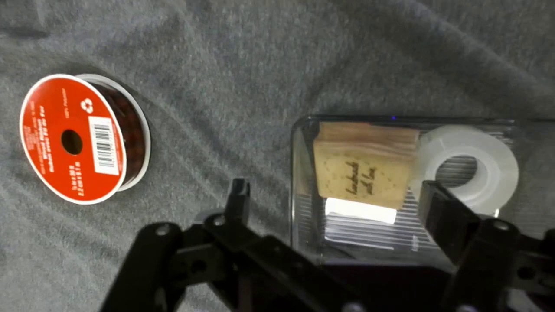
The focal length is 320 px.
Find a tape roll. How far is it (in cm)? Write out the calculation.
Position in the image: (83, 126)
Opposite edges: (54, 74), (114, 193)
Size in the image = √((114 - 54)² + (193 - 74)²) = 133 px
Actual size ≈ 9.6 cm
Distance = focal length · actual size / size in the image = 320 · 9.6 / 133 = 23.1 cm
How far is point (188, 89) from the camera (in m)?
0.230
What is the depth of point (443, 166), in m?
0.198
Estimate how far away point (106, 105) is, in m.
0.225
